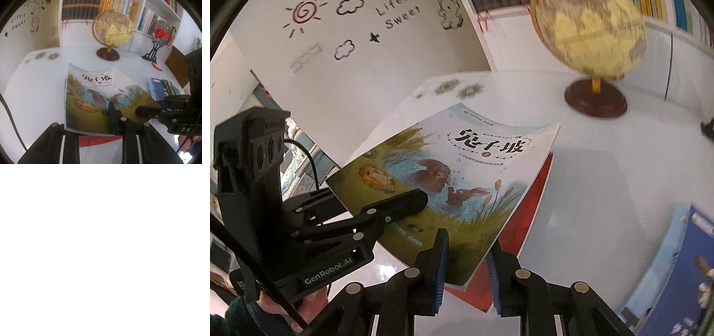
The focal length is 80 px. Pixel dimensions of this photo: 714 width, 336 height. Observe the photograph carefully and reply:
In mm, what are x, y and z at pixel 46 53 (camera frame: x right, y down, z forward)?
(-346, -200, 380)

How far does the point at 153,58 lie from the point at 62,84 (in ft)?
2.163

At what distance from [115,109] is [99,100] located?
0.037 meters

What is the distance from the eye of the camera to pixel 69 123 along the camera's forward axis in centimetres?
6.3

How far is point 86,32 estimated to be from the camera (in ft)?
1.294

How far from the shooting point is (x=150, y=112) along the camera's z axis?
0.092 meters

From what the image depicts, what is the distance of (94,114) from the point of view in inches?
3.66

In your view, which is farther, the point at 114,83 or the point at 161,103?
the point at 114,83

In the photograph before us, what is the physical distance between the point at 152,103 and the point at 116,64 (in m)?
0.304

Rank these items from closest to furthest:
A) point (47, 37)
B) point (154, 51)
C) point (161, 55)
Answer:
point (154, 51) < point (161, 55) < point (47, 37)

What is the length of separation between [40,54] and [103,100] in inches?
19.93

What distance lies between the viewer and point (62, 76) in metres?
0.278

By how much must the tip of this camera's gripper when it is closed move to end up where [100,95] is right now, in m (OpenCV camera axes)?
(0.002, -0.015, 0.012)

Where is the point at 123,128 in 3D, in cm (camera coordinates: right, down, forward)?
(2.4, 4.5, 6.6)

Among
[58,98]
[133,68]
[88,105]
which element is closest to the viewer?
[88,105]

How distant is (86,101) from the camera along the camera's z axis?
10.7 cm

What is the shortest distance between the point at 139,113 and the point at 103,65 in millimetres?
290

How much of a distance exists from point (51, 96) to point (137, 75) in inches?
14.98

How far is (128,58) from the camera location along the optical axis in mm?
453

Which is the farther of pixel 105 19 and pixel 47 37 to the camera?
pixel 47 37

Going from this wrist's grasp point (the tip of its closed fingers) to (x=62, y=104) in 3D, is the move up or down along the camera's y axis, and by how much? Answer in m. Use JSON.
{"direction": "down", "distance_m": 0.027}

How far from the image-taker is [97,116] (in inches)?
3.59

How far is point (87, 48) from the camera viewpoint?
17.96 inches

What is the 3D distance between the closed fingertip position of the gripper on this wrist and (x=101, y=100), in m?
0.008

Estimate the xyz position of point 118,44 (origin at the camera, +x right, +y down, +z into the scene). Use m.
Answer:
(0.082, -0.179, 0.309)

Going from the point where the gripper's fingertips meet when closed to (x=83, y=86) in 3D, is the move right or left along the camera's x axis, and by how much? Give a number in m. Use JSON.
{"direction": "left", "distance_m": 0.028}
